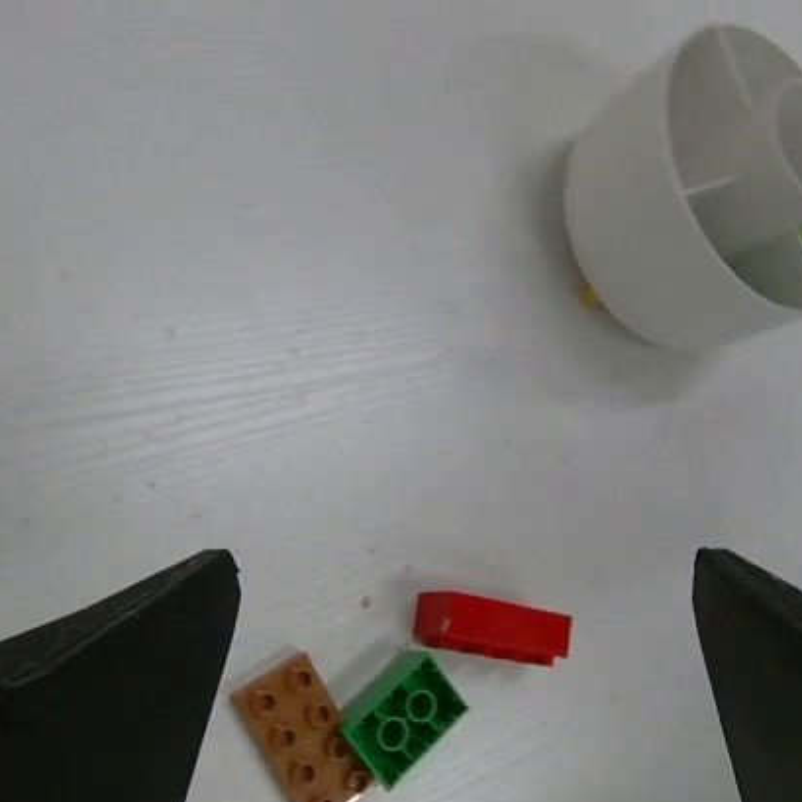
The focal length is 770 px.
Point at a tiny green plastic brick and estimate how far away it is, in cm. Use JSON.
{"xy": [408, 706], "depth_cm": 31.2}
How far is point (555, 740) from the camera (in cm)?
37.2
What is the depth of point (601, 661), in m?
0.393
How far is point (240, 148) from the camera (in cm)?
33.1
